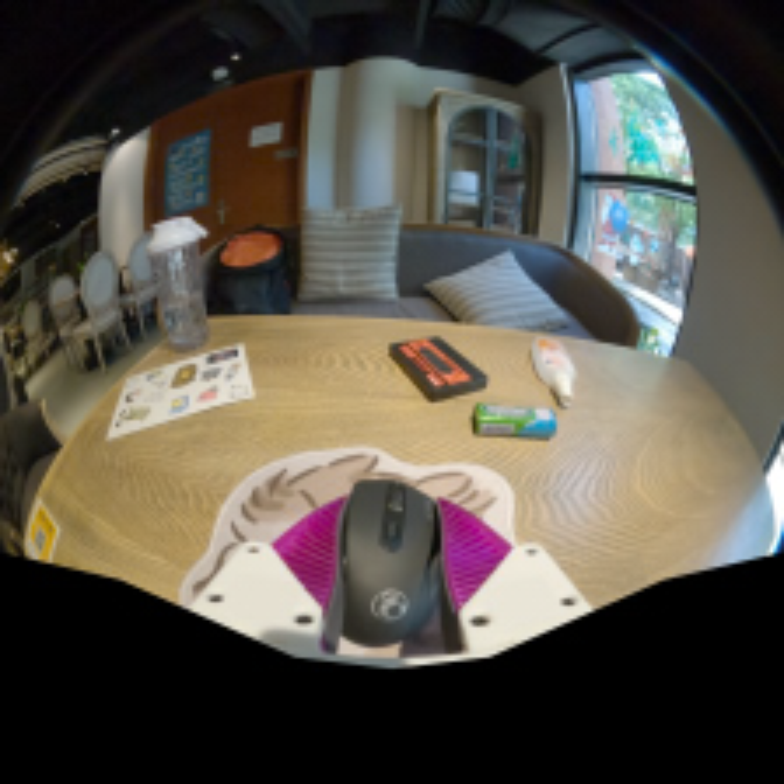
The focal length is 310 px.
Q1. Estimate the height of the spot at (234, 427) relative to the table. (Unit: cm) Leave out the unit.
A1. 0.0

